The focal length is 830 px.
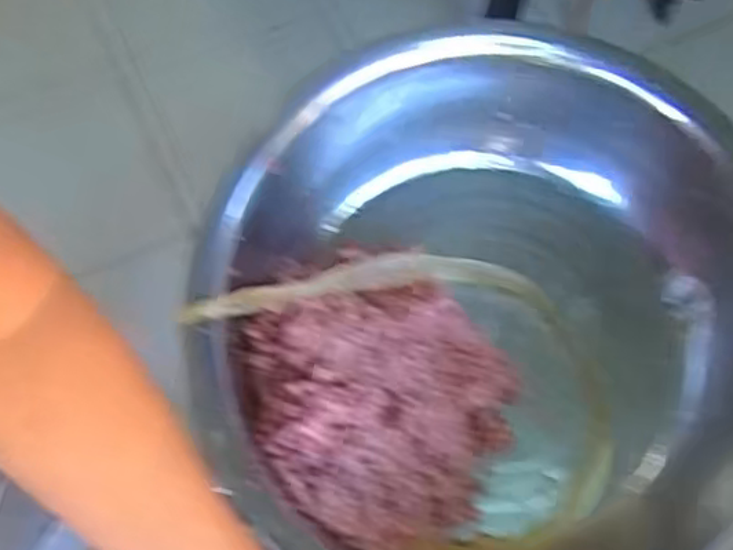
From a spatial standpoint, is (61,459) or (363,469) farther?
(363,469)

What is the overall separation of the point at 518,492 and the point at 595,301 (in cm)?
23.7

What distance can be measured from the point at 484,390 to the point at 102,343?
1.668ft

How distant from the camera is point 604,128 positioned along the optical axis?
0.888 m

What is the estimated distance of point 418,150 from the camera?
91.7cm

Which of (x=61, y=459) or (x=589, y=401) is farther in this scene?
(x=589, y=401)

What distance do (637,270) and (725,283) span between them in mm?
94

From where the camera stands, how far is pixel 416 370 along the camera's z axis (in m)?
0.817

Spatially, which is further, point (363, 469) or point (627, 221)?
point (627, 221)

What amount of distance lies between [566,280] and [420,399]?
26.8 cm

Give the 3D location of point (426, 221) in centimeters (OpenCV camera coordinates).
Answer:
(7.2, -6.3, 97.7)

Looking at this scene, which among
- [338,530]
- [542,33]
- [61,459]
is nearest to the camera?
[61,459]

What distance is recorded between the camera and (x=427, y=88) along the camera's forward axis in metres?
0.884

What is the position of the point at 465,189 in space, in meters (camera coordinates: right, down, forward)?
(0.116, -0.099, 0.962)

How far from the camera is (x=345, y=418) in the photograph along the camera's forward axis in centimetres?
74.4

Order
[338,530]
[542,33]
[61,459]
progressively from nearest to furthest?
[61,459] → [338,530] → [542,33]

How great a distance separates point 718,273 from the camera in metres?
0.875

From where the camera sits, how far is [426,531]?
77.9cm

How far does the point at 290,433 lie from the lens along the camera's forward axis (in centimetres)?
73.8

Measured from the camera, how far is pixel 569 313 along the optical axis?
932mm

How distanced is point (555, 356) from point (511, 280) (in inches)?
3.99

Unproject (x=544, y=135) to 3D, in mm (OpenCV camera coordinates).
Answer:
(199, -153, 911)

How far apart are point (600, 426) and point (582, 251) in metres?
0.202
